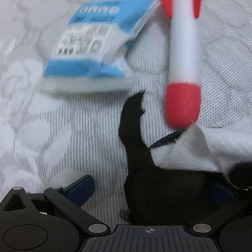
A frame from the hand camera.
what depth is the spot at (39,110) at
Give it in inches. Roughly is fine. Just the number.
6

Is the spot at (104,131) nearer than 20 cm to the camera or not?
yes

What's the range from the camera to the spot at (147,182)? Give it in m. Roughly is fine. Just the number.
0.14

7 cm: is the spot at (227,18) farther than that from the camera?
yes

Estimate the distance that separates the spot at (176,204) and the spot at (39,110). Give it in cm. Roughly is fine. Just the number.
15

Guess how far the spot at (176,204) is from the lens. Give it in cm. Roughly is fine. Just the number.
13

